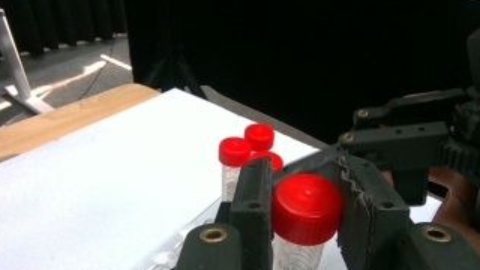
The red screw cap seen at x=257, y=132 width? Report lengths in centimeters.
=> 2 cm.
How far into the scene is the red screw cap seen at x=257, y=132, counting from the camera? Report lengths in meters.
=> 0.22 m.
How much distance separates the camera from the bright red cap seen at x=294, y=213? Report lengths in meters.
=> 0.09 m.
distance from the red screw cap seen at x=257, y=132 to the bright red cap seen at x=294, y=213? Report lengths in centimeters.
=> 14 cm.
